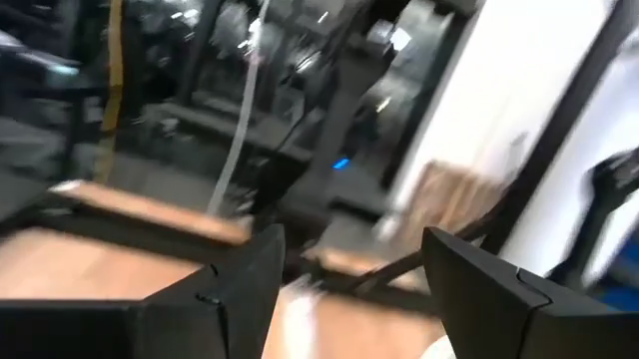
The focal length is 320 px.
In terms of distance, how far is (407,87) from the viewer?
11.551ft

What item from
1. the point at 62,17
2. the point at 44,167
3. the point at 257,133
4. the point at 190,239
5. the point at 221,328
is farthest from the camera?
the point at 62,17

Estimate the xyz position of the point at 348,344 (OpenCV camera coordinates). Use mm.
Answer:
(38, 235, 466)

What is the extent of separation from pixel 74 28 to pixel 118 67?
2.660 ft

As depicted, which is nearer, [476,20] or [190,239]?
[190,239]

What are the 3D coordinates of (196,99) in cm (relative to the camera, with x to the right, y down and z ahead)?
(-38.0, -25.1, 96.7)

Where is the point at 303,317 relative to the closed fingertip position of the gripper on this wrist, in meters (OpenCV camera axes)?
(-0.040, 0.184, 0.376)

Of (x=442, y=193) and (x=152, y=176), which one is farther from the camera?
(x=442, y=193)

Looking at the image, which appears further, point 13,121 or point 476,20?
point 476,20

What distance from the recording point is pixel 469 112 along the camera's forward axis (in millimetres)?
3062

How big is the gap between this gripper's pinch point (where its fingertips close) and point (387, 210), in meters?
0.96

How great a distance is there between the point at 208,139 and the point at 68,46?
2.53 metres

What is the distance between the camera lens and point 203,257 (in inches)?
19.95

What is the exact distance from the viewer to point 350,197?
3.265ft

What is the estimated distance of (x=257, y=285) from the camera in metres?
0.08

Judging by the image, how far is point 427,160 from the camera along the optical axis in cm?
336.5

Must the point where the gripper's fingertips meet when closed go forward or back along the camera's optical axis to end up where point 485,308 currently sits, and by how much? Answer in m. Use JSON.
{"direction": "back", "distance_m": 0.038}

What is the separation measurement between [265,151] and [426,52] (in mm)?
3105

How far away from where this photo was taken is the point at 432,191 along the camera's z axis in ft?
11.09

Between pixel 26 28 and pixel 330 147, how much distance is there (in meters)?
3.16

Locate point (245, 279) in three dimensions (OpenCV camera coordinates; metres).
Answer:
(-0.017, 0.021, 0.069)

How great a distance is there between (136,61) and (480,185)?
3.15 meters

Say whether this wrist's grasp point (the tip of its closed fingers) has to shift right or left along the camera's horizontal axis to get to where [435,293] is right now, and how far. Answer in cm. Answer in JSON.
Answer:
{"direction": "right", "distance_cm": 2.3}

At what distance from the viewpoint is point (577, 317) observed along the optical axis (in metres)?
0.05

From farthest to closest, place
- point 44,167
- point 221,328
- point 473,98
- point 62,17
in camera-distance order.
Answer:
point 473,98
point 62,17
point 44,167
point 221,328

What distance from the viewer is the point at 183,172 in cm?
277.6

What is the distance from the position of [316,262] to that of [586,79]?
0.56 metres
